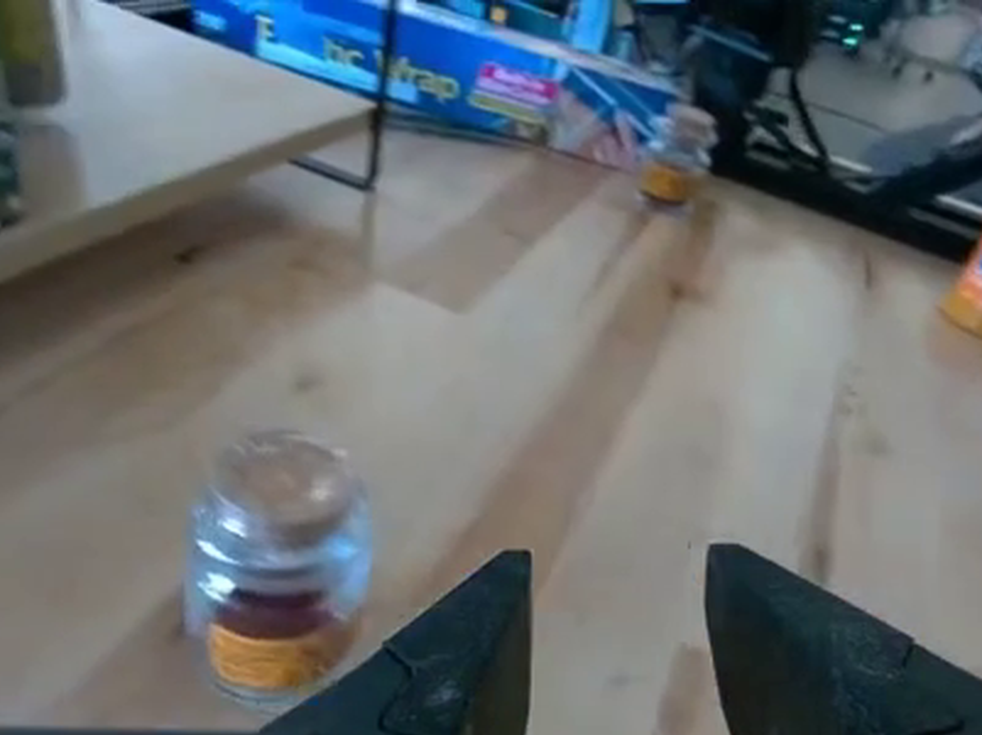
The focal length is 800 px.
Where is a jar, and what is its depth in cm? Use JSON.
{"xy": [280, 518], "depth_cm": 16.1}
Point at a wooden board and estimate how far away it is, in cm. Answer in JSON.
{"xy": [182, 113], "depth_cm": 34.3}
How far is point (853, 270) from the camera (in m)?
0.515
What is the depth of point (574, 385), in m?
0.333
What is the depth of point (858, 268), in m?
0.517
